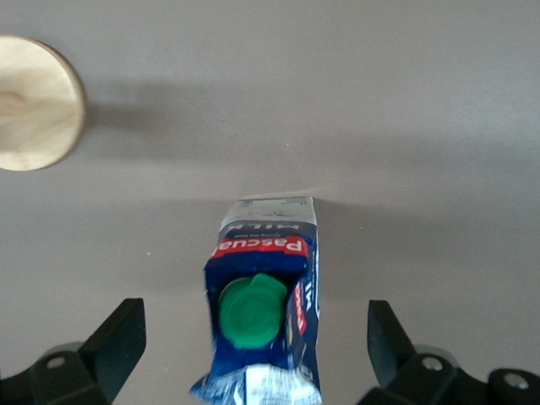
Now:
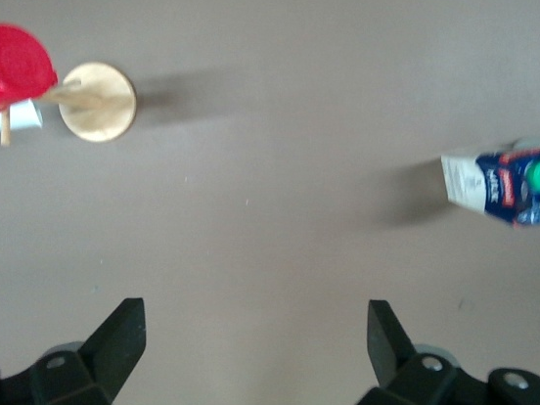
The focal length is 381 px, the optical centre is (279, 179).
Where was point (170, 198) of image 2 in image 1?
[120, 277]
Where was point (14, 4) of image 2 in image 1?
out of view
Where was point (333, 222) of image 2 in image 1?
hidden
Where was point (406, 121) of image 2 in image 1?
[516, 222]
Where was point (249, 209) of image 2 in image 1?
hidden
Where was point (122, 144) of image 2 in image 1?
[50, 178]
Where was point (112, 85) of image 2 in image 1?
[44, 81]
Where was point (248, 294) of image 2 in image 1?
out of view
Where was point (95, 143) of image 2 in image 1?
[4, 172]
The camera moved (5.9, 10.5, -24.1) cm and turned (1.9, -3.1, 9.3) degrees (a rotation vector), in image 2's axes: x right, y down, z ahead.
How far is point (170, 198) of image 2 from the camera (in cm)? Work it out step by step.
In image 1: (120, 277)
Lens distortion: small
Corrected for the turn = (120, 277) rotated by (-1.9, 3.1, -9.3) degrees = (161, 311)
Shift in y = 311 − 198 = 113 px
Pixels from centre = 311 − 179 = 132 px
Depth = (focal length × move down − pixels from centre × move ahead) / shift = (381 × 10.5 − 132 × (-24.1)) / 113 = (4000.5 − (-3181.2)) / 113 = 7181.7 / 113 = 63.6 cm
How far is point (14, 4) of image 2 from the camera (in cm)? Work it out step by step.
In image 1: out of view, so can't triangulate
Depth ≈ 59.9 cm
